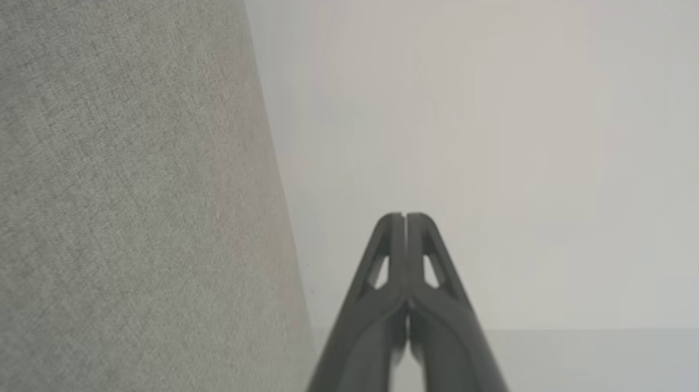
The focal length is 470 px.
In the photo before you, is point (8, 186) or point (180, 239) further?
point (180, 239)

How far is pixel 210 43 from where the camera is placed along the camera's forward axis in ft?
1.007

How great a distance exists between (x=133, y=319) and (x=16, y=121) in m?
0.106

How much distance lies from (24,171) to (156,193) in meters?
0.077

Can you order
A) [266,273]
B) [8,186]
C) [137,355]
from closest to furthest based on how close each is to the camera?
[8,186]
[137,355]
[266,273]

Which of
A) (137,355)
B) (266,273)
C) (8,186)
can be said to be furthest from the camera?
(266,273)

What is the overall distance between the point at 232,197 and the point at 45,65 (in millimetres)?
172

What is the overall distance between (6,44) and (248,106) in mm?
215

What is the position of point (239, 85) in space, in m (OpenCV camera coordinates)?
(-0.082, -0.082, 0.355)

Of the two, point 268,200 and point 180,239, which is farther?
point 268,200

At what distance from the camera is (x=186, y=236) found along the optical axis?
0.280 metres

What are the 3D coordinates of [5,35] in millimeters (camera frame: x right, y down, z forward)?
(-116, -54, 165)

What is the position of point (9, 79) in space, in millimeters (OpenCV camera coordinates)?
(-115, -40, 168)

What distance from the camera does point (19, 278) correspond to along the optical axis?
177mm

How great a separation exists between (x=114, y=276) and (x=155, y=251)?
3.0cm

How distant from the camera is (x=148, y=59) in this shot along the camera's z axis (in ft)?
0.789

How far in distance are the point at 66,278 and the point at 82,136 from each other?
0.184 ft

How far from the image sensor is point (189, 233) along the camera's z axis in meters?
0.282

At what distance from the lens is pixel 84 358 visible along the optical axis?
0.684 feet

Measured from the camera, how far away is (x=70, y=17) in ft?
0.628

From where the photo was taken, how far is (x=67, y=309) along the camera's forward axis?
19.9cm

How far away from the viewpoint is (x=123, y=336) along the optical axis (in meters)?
0.231
